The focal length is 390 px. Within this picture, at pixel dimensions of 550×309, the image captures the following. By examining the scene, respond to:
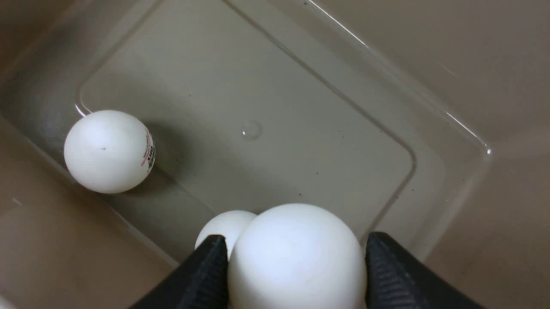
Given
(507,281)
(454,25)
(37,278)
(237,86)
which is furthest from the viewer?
(237,86)

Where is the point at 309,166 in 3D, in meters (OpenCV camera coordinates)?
(0.014, 0.003, 0.218)

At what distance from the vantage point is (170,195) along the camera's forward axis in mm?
208

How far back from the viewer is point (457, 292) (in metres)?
0.082

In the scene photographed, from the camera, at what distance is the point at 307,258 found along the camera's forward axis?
0.322 ft

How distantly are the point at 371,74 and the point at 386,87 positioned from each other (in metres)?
0.012

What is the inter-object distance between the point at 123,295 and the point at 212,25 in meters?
0.148

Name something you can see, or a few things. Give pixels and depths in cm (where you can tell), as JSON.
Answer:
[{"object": "held ball", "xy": [297, 258], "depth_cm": 9.8}, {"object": "marked ball", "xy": [107, 149], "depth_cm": 17.7}, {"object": "half-hidden ball", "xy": [224, 225]}]

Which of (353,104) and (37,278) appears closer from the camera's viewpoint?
(37,278)

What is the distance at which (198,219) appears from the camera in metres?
0.208

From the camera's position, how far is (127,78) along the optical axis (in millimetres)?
213

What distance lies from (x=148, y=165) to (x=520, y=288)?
0.575 feet

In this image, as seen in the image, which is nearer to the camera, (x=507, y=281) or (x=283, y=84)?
(x=507, y=281)

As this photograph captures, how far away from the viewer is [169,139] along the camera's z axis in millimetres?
212

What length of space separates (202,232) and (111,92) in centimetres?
9.1

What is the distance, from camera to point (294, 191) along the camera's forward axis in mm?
215

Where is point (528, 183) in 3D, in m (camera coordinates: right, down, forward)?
(0.124, 0.011, 0.199)

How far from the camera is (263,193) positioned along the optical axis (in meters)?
0.214
